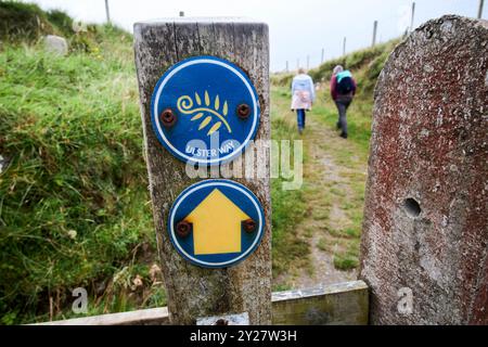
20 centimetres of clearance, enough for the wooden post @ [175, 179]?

yes

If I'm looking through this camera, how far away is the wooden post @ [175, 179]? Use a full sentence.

From the viewpoint of this photo, the wooden post @ [175, 179] is 12.9 inches away.

